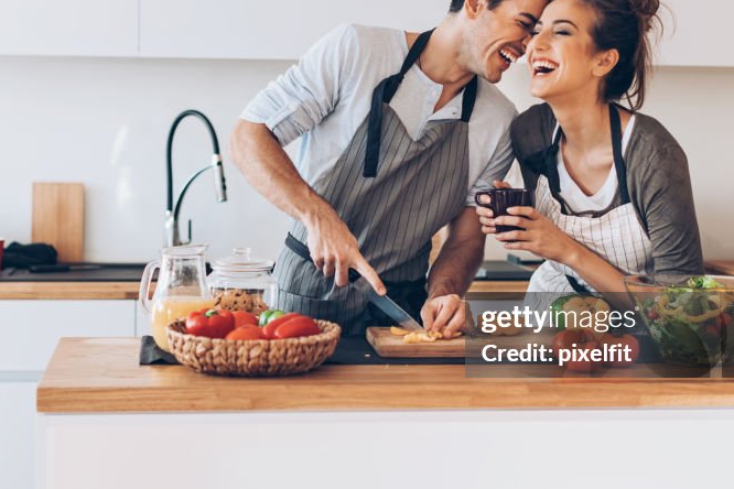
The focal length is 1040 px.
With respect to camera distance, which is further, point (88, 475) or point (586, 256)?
point (586, 256)

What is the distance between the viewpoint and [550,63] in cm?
229

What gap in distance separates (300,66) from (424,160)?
385 millimetres

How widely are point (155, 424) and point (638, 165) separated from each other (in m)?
1.23

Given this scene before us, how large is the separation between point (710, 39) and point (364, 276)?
166 centimetres

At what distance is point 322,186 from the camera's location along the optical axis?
8.29ft

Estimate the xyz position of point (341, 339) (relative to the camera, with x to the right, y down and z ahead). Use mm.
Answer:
(-53, 194, 2132)

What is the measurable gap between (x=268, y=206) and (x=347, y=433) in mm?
2015

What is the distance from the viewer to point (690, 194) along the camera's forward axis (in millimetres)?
2360

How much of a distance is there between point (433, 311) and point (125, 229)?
179cm

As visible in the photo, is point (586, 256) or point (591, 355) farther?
point (586, 256)

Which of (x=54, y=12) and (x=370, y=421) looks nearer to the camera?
(x=370, y=421)

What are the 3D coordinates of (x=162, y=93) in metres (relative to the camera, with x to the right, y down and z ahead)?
(-0.70, -0.52, 3.56)

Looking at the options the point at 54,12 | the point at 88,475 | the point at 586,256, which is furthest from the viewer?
the point at 54,12

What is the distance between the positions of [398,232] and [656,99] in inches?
63.6

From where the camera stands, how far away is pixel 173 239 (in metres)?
3.31

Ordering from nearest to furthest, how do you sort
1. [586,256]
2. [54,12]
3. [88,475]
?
[88,475], [586,256], [54,12]

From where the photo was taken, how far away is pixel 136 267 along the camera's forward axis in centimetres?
349

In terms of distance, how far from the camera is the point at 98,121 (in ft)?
11.7

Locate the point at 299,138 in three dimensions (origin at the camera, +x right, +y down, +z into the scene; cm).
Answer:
(-18, -28, 277)

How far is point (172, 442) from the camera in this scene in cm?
163

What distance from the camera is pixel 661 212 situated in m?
2.31

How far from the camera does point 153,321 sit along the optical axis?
1.87 metres
